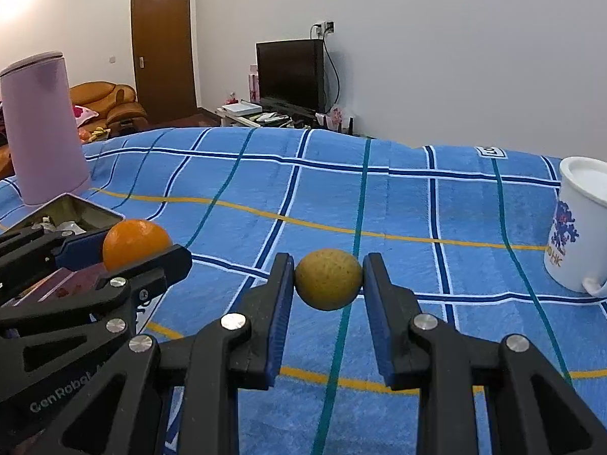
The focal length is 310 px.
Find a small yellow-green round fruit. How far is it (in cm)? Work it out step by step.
Position in the image: (328, 275)
Edge pixels: (328, 248), (328, 310)
Apparent size = 310 - 248 = 62 px
True size: about 2.4 cm
Depth = focal length * true size / apparent size = 310 * 2.4 / 62 = 12.0 cm
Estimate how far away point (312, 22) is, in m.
1.832
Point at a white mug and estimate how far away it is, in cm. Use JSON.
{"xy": [588, 227], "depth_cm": 17.8}
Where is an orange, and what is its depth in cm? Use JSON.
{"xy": [132, 241], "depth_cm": 13.0}
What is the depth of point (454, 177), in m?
0.315
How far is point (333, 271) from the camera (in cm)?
11.2
